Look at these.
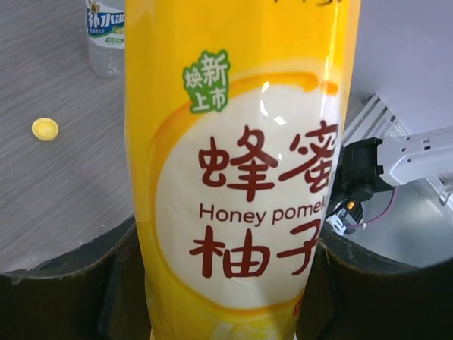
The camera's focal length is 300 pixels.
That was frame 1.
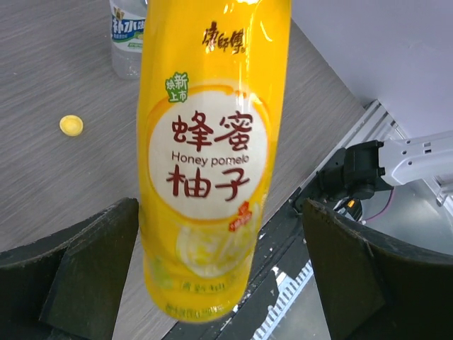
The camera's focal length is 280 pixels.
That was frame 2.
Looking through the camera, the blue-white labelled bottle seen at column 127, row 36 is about 37.4 cm away.
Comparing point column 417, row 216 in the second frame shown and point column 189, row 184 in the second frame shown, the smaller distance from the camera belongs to point column 189, row 184 in the second frame shown.
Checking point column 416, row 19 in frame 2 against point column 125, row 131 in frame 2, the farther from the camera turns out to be point column 416, row 19 in frame 2.
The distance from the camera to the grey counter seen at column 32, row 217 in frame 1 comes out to 37.7 cm.
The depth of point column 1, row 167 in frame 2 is 37.1 cm.
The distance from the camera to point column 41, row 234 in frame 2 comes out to 36.8 cm.
